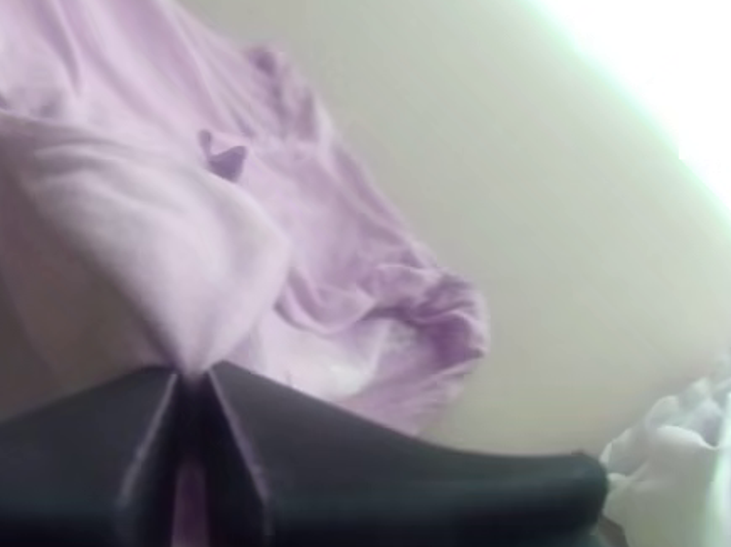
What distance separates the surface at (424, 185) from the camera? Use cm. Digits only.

44.5

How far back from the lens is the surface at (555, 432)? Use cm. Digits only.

39.0

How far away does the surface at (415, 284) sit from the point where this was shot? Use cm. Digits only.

37.8

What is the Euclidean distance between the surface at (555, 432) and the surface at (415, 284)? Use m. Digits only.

0.151

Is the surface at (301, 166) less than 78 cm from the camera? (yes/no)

Yes.

